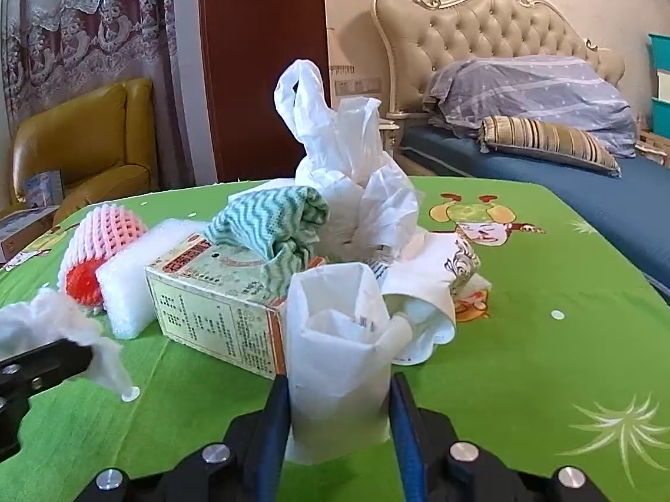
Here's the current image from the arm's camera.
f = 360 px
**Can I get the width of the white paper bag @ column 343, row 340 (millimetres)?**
From the image, the width of the white paper bag @ column 343, row 340 is estimated at 29 millimetres.

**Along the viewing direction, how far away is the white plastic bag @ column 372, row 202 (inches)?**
From where the picture was taken, the white plastic bag @ column 372, row 202 is about 7.8 inches away.

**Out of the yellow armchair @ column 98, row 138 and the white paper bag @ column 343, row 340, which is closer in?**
Comparing the yellow armchair @ column 98, row 138 with the white paper bag @ column 343, row 340, the nearer to the camera is the white paper bag.

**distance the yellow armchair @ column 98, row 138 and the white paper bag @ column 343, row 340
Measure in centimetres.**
Measured point to point, the yellow armchair @ column 98, row 138 and the white paper bag @ column 343, row 340 are 171.3 centimetres apart.

